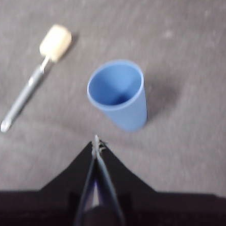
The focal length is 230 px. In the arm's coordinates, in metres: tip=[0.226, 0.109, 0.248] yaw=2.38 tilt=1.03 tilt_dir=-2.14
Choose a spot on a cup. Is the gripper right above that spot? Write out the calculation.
Cup: pixel (119, 95)
Going straight down, the gripper lands at: (146, 220)
Error right in the picture ≈ -0.017 m
Error up in the picture ≈ 0.183 m
Picture right, in the arm's axes = (cos(yaw), sin(yaw)) = (cos(2.38), sin(2.38)) = (-0.724, 0.690)
Picture up, in the arm's axes = (-sin(yaw), cos(yaw)) = (-0.690, -0.724)
Move = error right × picture right + error up × picture up = -0.017 × (-0.724, 0.690) + 0.183 × (-0.690, -0.724) = (-0.114, -0.144) m
New position = tip + move = (0.226, 0.109) + (-0.114, -0.144) = (0.112, -0.035) m
Length of the move = √((-0.114)² + (-0.144)²) = 0.184 m
Lined up (within 0.02 m)? 0.184 ≥ 0.02, so no
